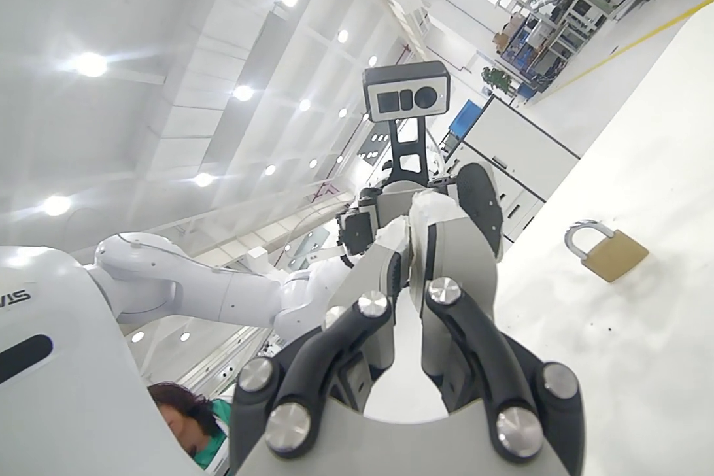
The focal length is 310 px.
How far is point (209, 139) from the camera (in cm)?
404.4
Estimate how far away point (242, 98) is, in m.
4.156
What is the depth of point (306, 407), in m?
0.062
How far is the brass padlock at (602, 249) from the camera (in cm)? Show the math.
Physical size ≈ 4.4 cm
Edges: (589, 270), (616, 230)
Size in pixels = √((616 − 589)² + (270 − 230)²) = 48 px
Depth = focal length × physical size ÷ size in pixels = 310 × 4.4 ÷ 48 = 28.4 cm
